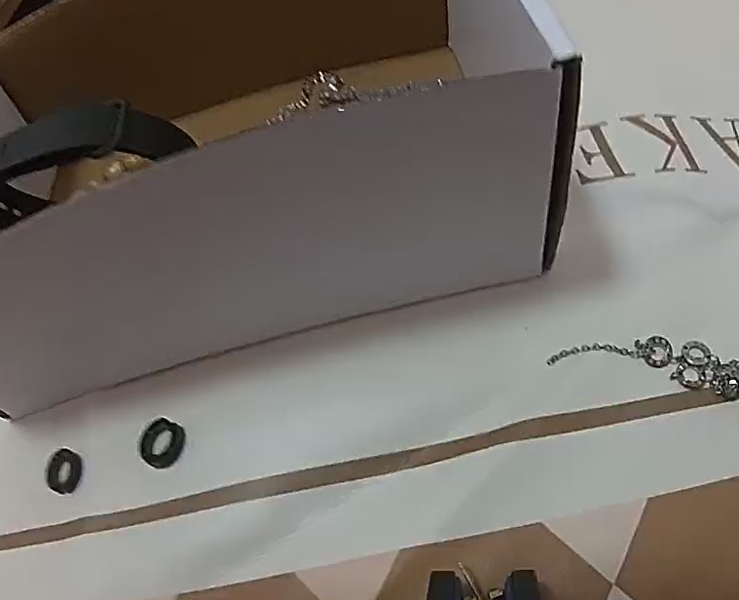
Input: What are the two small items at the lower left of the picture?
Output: They are two small black rings.
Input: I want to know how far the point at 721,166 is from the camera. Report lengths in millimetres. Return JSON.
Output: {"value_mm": 172}
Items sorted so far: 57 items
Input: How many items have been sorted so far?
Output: So far, 57 items have been sorted.
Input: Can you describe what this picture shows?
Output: An open white cardboard box holding a black band and some jewelry sits on a pale surface, with two small black rings and a silver chain piece lying in front of it.
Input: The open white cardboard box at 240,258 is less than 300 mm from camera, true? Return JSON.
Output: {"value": true}
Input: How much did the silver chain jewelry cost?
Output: Can't tell from the photo.
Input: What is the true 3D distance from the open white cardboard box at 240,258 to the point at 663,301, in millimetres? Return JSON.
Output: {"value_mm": 110}
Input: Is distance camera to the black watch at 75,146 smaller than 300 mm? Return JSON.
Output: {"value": true}
